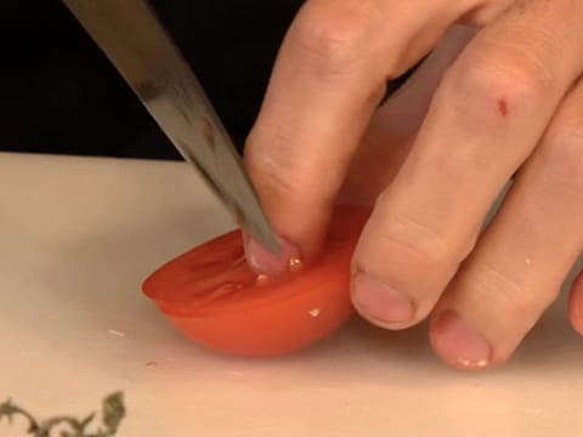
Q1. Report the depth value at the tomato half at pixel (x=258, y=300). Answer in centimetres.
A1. 40.6 cm

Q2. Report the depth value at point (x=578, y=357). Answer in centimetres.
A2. 42.3 cm

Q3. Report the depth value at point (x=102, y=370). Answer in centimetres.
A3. 41.5 cm

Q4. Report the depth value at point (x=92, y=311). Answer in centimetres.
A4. 43.6 cm

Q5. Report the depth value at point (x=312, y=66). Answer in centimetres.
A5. 39.9 cm

